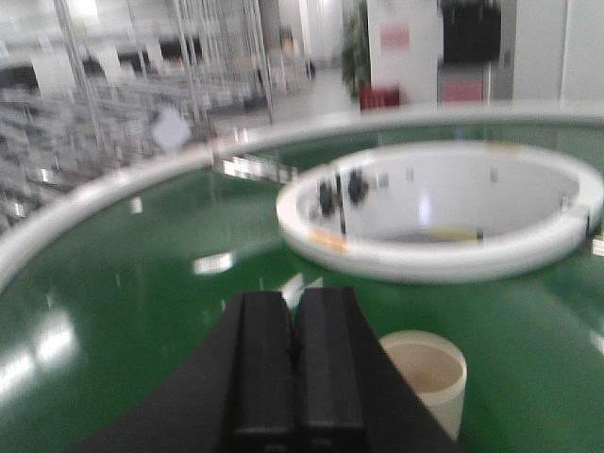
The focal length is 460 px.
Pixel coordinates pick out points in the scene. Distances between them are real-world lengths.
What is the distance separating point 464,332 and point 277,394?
21.17 inches

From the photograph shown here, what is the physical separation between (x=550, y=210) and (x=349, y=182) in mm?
432

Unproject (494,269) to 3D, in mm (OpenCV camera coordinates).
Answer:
(284, 91, 657)

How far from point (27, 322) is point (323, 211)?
62.1 cm

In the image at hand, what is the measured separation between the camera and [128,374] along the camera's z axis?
1.861 feet

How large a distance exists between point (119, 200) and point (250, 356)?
120.2cm

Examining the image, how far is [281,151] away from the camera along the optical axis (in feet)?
4.98

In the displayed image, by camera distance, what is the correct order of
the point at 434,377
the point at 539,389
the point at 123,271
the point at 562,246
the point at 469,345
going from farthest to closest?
the point at 123,271 → the point at 562,246 → the point at 469,345 → the point at 539,389 → the point at 434,377

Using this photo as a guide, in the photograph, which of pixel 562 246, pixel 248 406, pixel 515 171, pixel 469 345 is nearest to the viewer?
pixel 248 406

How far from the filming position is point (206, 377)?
0.279 feet

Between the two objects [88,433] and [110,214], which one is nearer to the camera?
[88,433]

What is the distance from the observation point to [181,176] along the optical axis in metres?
1.37

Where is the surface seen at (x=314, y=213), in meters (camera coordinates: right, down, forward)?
(0.051, 0.020, 1.044)

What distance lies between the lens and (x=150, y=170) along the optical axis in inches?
52.66

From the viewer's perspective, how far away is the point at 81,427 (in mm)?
495

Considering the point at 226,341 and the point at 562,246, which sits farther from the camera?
the point at 562,246

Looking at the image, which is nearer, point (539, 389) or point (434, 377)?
point (434, 377)

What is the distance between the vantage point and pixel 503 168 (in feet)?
3.60

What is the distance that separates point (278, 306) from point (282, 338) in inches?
0.47

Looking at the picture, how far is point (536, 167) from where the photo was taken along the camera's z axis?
101.4cm

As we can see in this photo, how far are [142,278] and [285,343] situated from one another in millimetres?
745

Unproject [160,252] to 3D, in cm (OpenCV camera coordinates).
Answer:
(-24.9, 9.0, 88.5)

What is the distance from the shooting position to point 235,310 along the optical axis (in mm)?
109
